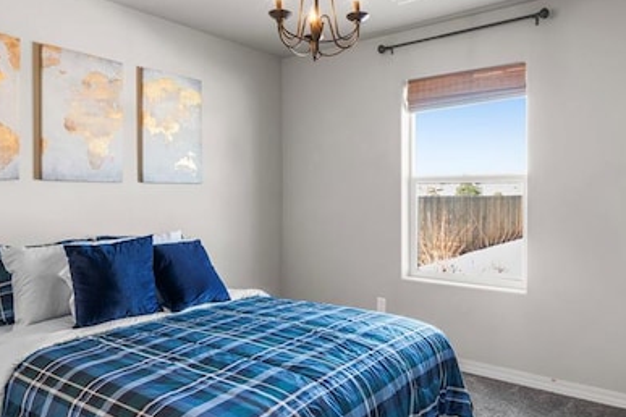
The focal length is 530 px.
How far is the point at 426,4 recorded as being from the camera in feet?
11.6

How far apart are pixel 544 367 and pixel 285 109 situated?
298 centimetres

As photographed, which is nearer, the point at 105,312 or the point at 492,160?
the point at 105,312

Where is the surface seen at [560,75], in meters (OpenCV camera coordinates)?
(1.59, -0.86, 3.35)

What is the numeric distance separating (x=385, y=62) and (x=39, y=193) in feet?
8.71

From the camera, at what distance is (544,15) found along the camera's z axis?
3.33m

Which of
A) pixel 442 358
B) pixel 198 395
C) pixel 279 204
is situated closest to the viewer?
pixel 198 395

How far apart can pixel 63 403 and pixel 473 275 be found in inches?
113

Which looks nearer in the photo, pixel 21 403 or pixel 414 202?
pixel 21 403

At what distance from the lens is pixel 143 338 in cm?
239

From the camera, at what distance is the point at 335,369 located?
2.01m

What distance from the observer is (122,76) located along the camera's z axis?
11.7 feet

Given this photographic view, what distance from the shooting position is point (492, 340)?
3.66 m

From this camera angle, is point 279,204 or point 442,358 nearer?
point 442,358

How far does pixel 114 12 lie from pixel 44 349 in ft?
7.59

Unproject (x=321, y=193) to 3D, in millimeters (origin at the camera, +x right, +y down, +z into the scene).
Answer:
(71, -135, 4569)

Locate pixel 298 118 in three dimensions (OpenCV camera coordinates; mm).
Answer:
(-130, -807, 4710)

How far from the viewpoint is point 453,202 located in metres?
3.98

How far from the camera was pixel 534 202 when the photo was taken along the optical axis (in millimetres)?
3470

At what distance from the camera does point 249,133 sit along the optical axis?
14.9 feet

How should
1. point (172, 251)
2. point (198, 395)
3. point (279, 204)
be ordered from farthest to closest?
1. point (279, 204)
2. point (172, 251)
3. point (198, 395)

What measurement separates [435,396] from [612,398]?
151 centimetres

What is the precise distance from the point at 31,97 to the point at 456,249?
304 cm
